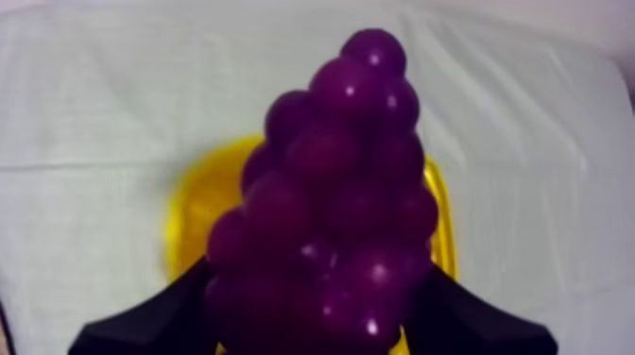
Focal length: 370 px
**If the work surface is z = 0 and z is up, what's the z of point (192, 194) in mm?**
105 mm

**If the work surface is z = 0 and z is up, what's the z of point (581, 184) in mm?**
0 mm

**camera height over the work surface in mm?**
312 mm

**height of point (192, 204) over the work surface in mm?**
105 mm

